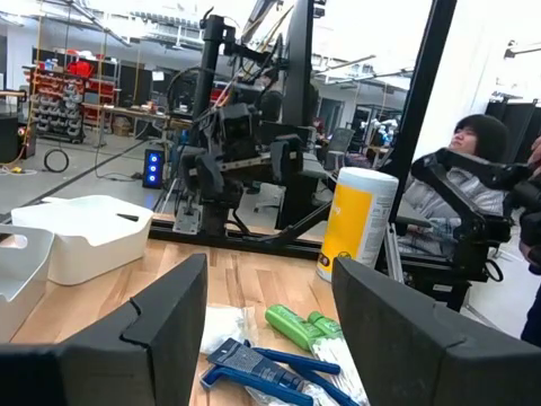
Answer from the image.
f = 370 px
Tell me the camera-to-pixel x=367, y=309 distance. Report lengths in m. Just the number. 0.085
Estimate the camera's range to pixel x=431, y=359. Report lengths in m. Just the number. 0.064
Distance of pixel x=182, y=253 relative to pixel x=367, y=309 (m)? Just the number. 0.489
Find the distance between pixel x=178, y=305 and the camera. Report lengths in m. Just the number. 0.072
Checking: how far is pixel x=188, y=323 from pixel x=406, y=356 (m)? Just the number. 0.045
